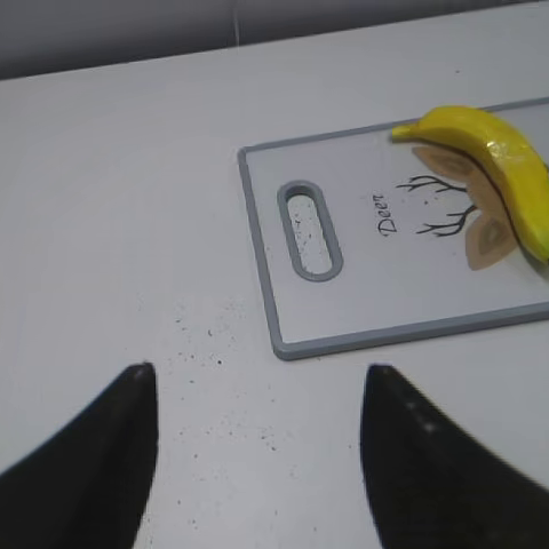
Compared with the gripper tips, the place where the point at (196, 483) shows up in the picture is lower.
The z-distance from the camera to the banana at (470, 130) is 18.9 in.
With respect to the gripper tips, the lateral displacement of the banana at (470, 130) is 7.2 in right.
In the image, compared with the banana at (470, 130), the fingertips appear lower.
